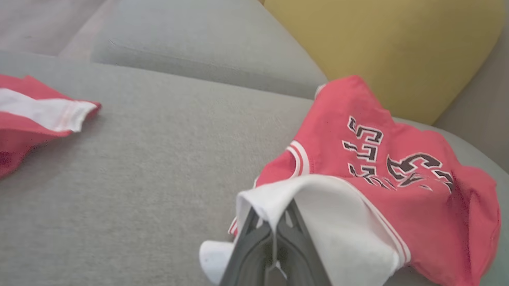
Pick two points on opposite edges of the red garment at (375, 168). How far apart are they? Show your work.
Actual span ≈ 22.3 cm
Opposite edges: (300, 128), (498, 235)
Span in pixels = sqrt((498 - 300)^2 + (235 - 128)^2) = 225 px
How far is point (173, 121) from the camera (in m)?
0.264
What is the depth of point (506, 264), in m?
0.278
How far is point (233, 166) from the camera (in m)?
0.240
